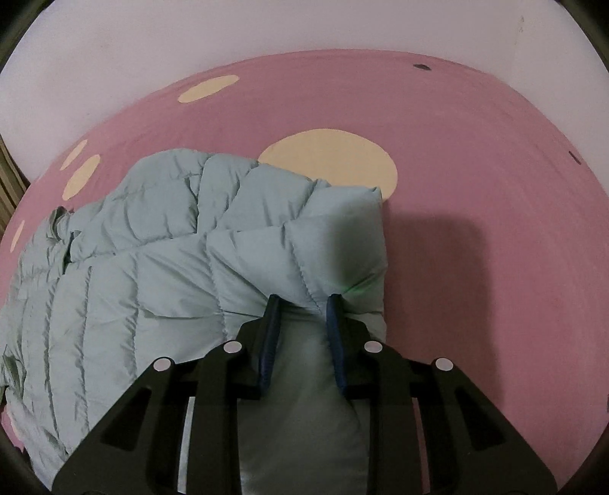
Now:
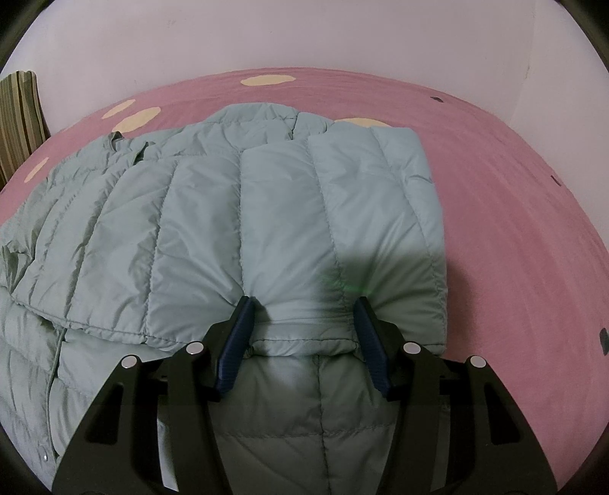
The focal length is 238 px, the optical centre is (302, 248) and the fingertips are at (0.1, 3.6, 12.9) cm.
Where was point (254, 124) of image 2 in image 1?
[157, 192]
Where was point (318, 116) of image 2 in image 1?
[229, 161]
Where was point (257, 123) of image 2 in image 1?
[161, 189]
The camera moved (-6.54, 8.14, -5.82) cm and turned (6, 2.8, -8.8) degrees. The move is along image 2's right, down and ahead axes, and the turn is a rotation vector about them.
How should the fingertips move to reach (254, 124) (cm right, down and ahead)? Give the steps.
Same point in image 1: (157, 192)
Lens distortion: too large to triangulate
Depth ≈ 20.9 cm
Right of the camera ≈ -4.8 cm
Down from the camera ≈ -12.3 cm
Offset = (right, down, depth) − fingertips = (-4.8, -12.3, 20.9) − (0.1, 3.6, 12.9) = (-4.9, -15.9, 8.0) cm
Would the fingertips close on that exact spot? no
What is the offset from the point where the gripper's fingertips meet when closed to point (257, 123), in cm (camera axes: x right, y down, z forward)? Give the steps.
Same point in image 1: (161, 189)
Lens distortion: too large to triangulate
Depth ≈ 21.1 cm
Right of the camera ≈ -4.5 cm
Down from the camera ≈ -12.5 cm
Offset = (right, down, depth) − fingertips = (-4.5, -12.5, 21.1) − (0.1, 3.6, 12.9) = (-4.6, -16.1, 8.2) cm
Would the fingertips close on that exact spot? no
